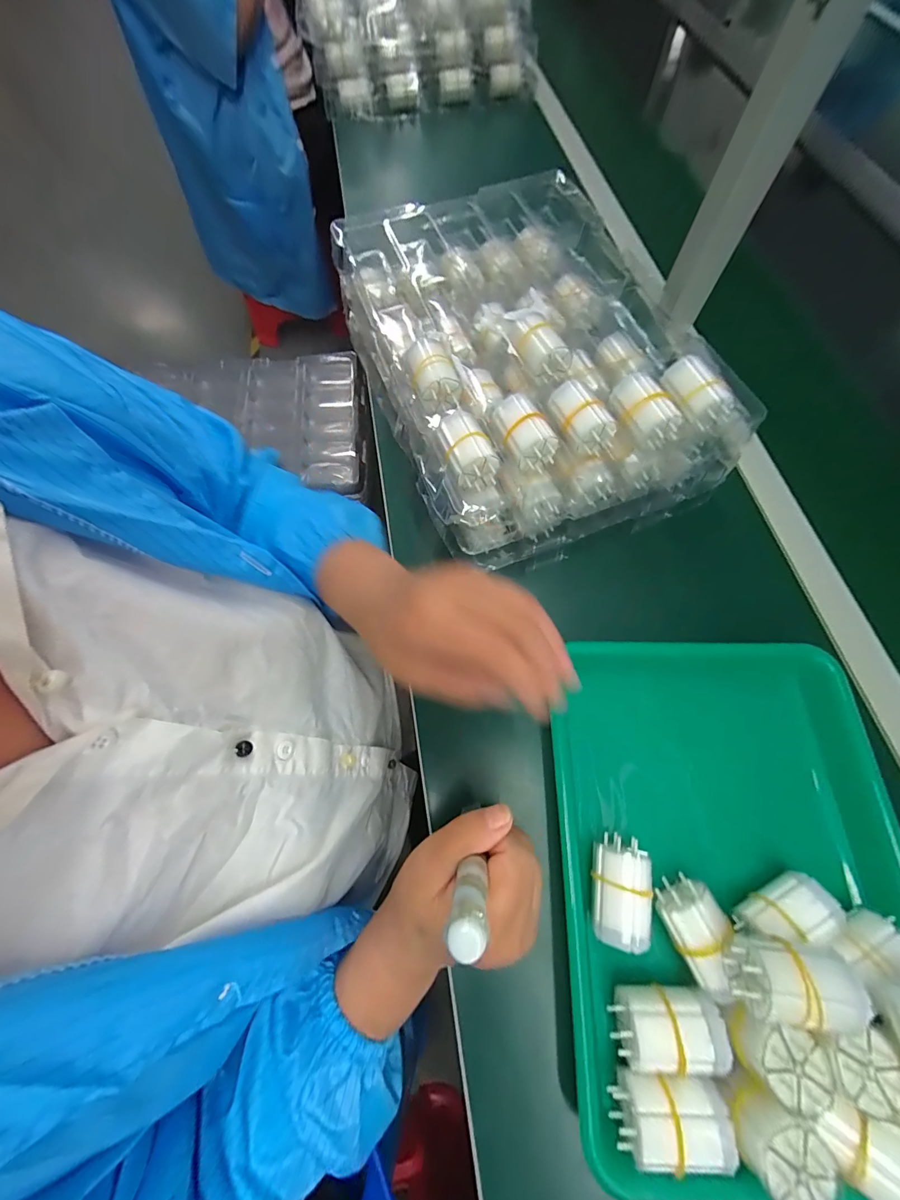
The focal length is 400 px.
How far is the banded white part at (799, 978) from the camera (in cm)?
24.0
